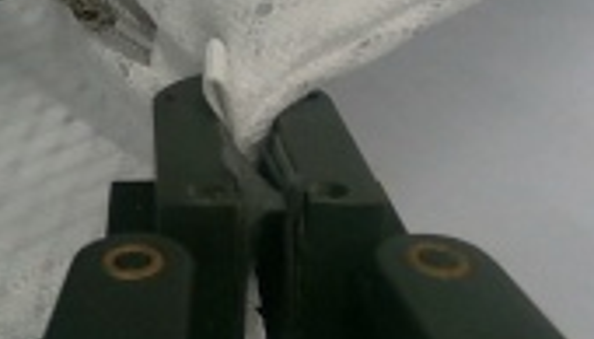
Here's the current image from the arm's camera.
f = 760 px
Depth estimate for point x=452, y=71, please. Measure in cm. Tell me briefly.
The estimated depth of point x=452, y=71 from the camera is 16.2 cm.
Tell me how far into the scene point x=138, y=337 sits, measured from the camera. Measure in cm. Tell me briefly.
The estimated depth of point x=138, y=337 from the camera is 6.1 cm.
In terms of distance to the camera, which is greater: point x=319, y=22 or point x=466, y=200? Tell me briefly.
Of point x=319, y=22 and point x=466, y=200, the more distant from the viewpoint is point x=466, y=200.
